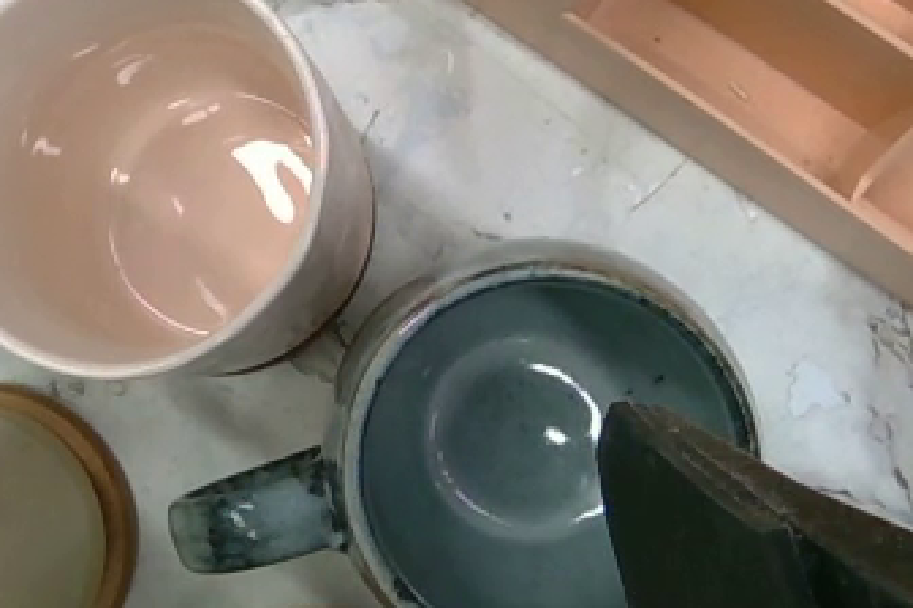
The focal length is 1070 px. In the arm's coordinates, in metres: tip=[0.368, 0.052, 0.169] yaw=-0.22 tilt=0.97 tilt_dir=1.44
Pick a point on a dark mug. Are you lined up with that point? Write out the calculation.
Dark mug: pixel (550, 451)
Going straight down, the gripper lands at: (335, 413)
Error right in the picture ≈ 0.049 m
Error up in the picture ≈ -0.013 m
Picture right, in the arm's axes = (cos(yaw), sin(yaw)) = (cos(-0.22), sin(-0.22)) = (0.976, -0.218)
Picture up, in the arm's axes = (-sin(yaw), cos(yaw)) = (0.218, 0.976)
Move = error right × picture right + error up × picture up = 0.049 × (0.976, -0.218) + (-0.013) × (0.218, 0.976) = (0.045, -0.023) m
Goal = tip + move = (0.368, 0.052) + (0.045, -0.023) = (0.413, 0.029) m
Distance to move = √(0.045² + (-0.023)²) = 0.051 m
Lined up (within 0.02 m)? 0.051 ≥ 0.02, so no
